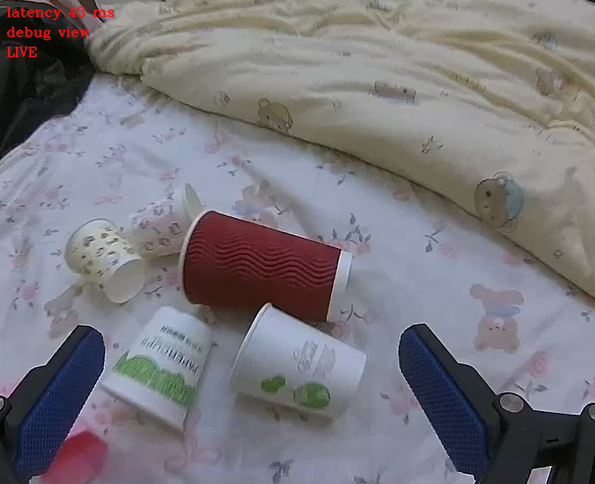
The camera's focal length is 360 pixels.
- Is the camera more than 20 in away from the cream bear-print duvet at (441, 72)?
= no
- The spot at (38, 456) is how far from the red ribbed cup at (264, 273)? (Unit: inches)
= 8.6
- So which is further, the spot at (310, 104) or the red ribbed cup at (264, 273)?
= spot at (310, 104)
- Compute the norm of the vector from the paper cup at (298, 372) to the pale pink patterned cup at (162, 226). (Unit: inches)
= 7.7
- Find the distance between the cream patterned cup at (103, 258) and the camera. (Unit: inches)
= 11.8
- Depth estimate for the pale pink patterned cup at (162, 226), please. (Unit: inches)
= 12.9
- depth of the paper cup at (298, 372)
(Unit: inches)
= 8.8
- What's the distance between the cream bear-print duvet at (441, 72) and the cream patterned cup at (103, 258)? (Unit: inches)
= 18.0
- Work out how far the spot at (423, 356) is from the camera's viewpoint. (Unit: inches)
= 3.9
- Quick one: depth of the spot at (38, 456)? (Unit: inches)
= 2.3
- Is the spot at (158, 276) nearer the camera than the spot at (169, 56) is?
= yes
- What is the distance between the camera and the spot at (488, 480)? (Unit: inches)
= 2.0
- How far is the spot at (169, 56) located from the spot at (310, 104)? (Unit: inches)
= 13.1
